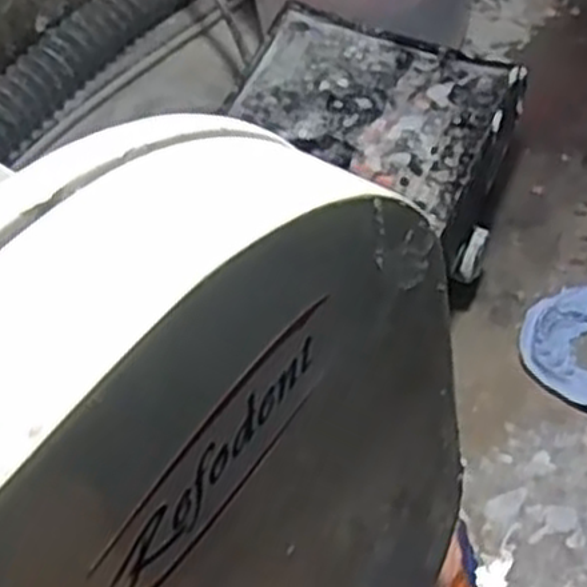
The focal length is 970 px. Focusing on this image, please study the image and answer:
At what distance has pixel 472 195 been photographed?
0.525 m

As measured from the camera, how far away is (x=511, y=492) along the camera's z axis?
524 millimetres

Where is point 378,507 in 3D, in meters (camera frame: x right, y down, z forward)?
(0.028, 0.069, 0.316)

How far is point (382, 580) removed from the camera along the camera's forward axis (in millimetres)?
358

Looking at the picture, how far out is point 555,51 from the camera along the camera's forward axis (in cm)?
68.0

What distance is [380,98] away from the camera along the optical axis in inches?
22.06

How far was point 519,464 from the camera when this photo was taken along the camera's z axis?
530 mm

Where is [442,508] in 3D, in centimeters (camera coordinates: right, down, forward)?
(6.0, 8.6, 38.7)

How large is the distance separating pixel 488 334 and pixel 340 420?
1.085 ft

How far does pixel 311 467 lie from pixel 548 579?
29.9cm

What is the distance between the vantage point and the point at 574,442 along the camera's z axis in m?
0.531

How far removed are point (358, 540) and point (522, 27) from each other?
0.488 m

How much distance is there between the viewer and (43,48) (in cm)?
64.5

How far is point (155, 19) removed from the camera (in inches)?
26.94

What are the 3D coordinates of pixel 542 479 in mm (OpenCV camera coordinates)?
(137, 102, 524)
